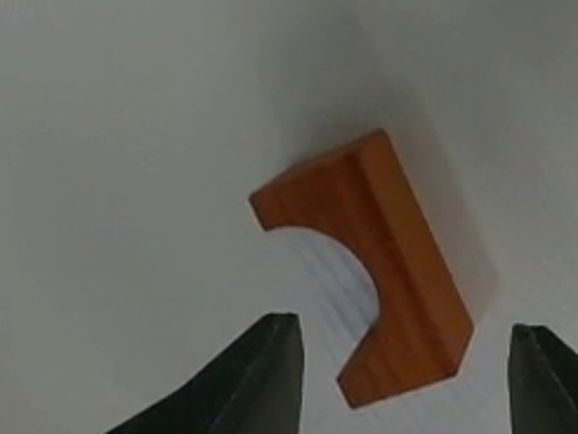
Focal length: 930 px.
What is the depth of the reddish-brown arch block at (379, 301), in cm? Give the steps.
Real span: about 6.0 cm
Edge pixels: (315, 159), (418, 387)
Span in pixels = sqrt((418 - 315)^2 + (387 - 159)^2) = 250 px
Distance = focal length * real span / span in pixels = 930 * 6.0 / 250 = 22.3 cm
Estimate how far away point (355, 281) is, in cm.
25.2
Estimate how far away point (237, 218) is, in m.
0.254
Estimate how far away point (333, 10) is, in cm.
23.3
